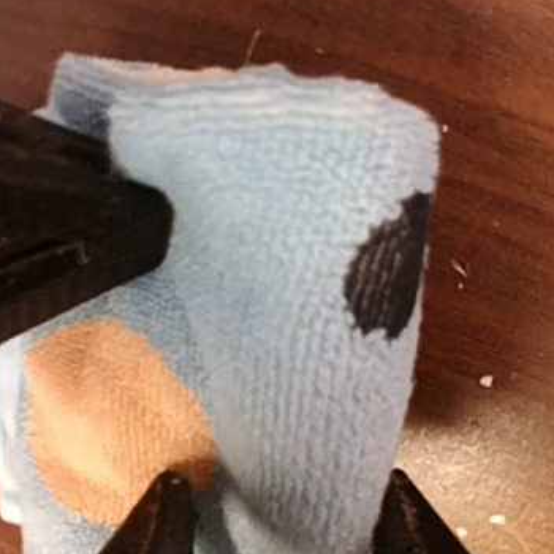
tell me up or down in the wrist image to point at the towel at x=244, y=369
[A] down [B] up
B
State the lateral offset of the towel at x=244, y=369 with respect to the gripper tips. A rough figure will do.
Left by 6 millimetres
